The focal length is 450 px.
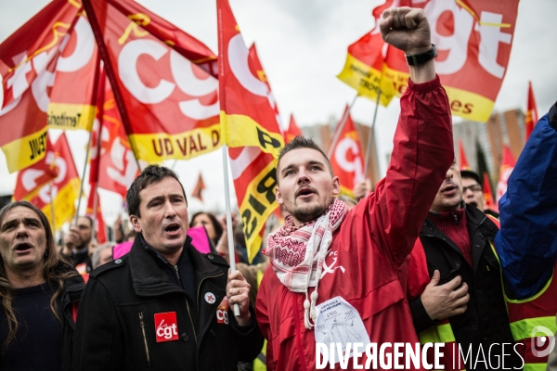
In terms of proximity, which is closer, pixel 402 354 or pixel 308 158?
pixel 402 354

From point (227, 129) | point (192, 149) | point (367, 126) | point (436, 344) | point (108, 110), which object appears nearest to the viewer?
point (436, 344)

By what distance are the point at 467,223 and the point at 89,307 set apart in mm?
2230

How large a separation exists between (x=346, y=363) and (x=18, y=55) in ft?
14.5

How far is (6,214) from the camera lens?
120 inches

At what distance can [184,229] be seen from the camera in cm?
270

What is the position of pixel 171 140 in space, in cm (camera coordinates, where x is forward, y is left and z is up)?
(450, 108, 45)

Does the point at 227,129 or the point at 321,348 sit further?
the point at 227,129

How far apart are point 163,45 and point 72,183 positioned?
12.1ft

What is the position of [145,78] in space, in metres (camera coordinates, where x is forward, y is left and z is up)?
(4.39, 1.31, 1.05)

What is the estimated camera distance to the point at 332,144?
5.38 m

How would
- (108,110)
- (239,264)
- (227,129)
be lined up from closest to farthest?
1. (227,129)
2. (239,264)
3. (108,110)

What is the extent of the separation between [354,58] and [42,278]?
3.93m

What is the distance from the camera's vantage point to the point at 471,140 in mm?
66000

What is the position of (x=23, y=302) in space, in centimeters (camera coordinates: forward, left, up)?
(274, 157, -72)

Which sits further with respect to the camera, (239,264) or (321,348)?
(239,264)

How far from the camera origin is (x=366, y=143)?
55.3 meters

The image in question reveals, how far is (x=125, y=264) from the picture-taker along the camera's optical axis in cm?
256

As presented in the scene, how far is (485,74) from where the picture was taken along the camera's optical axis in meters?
4.65

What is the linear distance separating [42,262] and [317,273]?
6.49ft

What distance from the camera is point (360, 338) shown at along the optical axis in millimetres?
1954

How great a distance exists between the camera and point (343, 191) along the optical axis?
7777 mm

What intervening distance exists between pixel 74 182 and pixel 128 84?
11.7 feet
